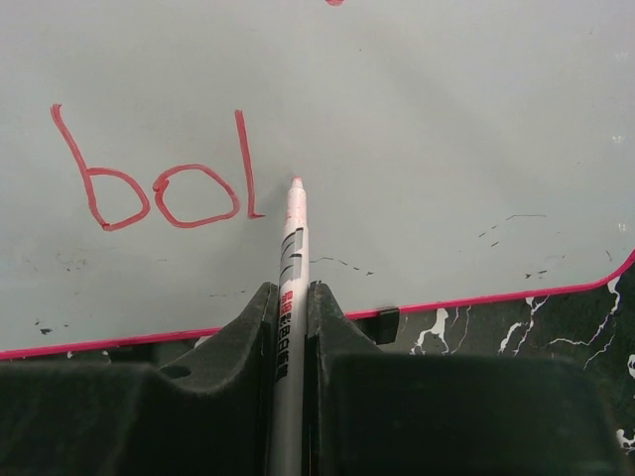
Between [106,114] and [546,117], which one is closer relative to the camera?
[106,114]

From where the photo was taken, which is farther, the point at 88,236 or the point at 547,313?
the point at 547,313

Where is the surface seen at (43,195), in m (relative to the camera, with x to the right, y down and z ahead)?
(-0.117, -0.018, 0.182)

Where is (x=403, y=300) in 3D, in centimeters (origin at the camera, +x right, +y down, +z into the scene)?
(5.4, 4.0, 26.9)

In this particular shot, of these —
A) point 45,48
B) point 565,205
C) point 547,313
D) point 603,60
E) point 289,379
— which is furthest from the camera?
point 547,313

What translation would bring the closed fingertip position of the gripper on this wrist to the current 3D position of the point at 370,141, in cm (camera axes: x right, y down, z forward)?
(3.1, -6.2, 4.1)

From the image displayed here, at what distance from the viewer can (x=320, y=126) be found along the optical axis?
0.181 m

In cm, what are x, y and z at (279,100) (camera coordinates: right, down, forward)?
(-1.5, -5.4, 17.0)

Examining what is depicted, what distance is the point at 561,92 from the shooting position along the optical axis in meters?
0.187

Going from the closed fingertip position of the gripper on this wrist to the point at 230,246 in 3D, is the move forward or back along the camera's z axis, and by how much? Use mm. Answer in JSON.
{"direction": "forward", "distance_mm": 68}

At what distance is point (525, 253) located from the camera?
0.854 feet

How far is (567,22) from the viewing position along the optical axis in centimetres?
16.6

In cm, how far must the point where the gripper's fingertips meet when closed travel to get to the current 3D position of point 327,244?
8.1

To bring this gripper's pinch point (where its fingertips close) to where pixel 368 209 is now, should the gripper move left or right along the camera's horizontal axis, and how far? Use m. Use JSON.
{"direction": "right", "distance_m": 0.034}

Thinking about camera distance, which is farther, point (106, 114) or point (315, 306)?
point (106, 114)

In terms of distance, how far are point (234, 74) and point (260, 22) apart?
2.1cm

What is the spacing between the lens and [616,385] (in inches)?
12.57

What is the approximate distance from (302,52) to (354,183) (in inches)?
2.64

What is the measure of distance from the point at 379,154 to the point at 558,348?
0.229 meters

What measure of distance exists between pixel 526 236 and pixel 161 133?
0.670 ft

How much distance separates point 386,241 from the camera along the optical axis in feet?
0.766

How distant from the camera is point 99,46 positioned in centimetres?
14.7

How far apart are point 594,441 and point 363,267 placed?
215mm

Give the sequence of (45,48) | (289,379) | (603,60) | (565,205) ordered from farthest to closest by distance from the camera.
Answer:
(565,205) > (603,60) > (45,48) > (289,379)

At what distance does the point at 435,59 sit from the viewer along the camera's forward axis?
0.166 meters

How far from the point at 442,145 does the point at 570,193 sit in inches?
3.54

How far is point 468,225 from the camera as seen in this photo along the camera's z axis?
0.773ft
